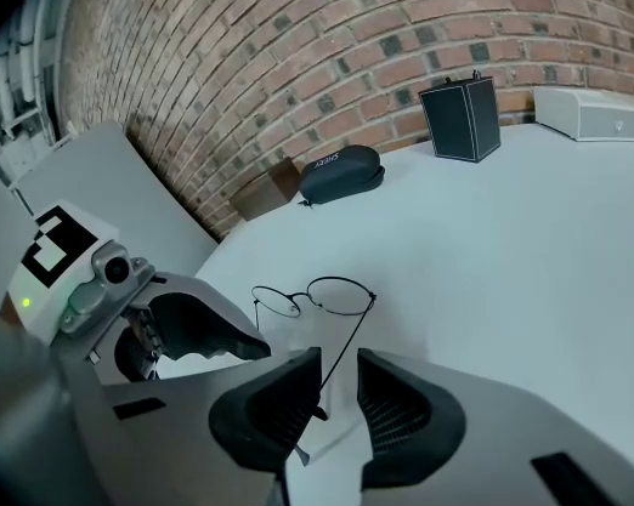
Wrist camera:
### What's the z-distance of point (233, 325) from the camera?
0.125 meters

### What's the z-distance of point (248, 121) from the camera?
0.471 meters

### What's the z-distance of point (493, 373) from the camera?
0.067 meters

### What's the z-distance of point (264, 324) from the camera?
0.211 meters

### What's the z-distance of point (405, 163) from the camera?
0.317 meters

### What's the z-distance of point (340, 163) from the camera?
0.279 meters

